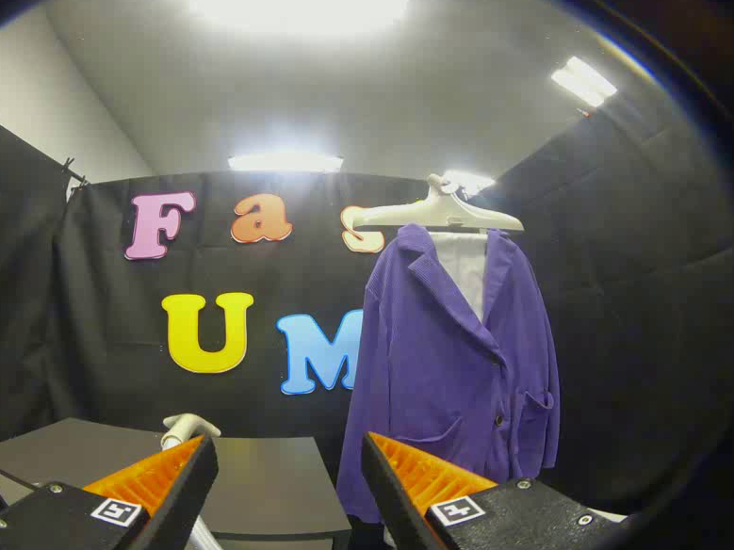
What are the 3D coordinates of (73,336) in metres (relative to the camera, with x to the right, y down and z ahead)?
(-0.923, 0.204, 0.632)

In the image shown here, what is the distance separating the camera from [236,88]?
180.0cm

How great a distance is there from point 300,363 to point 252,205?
71.8 cm

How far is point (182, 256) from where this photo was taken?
95.2cm

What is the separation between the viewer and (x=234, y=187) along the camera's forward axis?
1133mm

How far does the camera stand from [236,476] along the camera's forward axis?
28.7 centimetres

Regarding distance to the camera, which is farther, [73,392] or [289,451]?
[73,392]

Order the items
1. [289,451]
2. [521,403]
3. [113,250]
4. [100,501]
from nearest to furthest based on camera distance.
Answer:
[100,501]
[289,451]
[521,403]
[113,250]

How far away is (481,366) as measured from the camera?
47.0 centimetres

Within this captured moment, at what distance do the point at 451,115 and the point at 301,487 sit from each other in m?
3.147

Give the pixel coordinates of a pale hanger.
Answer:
[438,211]

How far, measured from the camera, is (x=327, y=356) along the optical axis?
1008 mm

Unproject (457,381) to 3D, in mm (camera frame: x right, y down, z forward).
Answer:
(155, 189, 460)

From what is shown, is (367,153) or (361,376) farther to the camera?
(367,153)

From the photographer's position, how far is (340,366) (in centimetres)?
100.7

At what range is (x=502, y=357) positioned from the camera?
0.463 m

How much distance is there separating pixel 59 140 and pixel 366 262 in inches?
69.30

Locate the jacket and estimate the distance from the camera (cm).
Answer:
(445,380), 45.8 cm

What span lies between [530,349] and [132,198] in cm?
137.3
